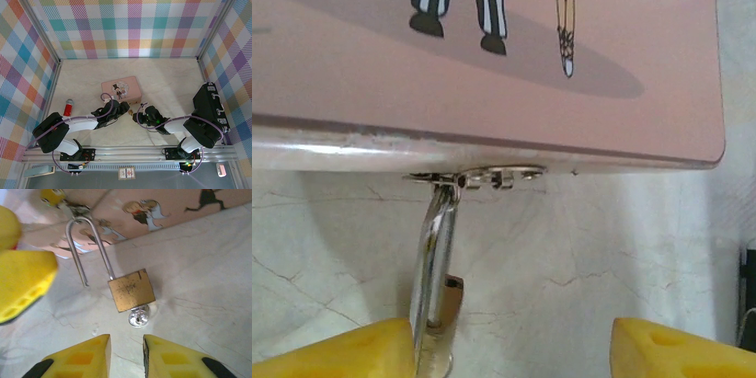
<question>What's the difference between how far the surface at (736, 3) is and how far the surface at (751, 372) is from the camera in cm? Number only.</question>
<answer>46.0</answer>
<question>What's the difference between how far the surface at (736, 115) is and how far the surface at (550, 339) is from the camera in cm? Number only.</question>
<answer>28.2</answer>
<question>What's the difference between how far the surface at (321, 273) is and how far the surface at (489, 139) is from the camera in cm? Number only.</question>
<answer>6.3</answer>
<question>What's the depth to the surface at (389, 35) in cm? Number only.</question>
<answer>6.2</answer>
